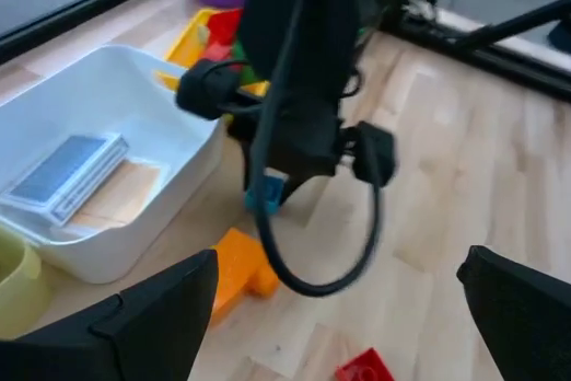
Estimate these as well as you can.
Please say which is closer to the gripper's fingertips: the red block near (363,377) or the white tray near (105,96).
the red block

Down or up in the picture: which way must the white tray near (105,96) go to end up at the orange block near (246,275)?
down

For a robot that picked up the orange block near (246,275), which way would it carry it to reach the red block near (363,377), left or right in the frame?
right

